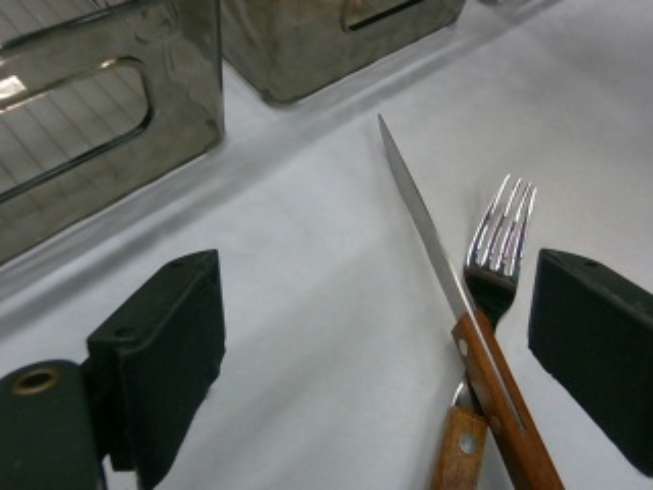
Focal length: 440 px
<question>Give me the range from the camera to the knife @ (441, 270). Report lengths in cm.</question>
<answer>About 18.0 cm</answer>
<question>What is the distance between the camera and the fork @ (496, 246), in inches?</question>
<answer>About 7.7 in</answer>
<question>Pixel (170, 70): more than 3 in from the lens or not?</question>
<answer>Yes</answer>
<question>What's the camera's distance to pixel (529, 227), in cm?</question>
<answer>About 20.3 cm</answer>
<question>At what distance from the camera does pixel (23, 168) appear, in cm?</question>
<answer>About 17.5 cm</answer>
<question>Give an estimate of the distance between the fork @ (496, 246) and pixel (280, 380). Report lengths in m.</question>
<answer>About 0.111 m</answer>
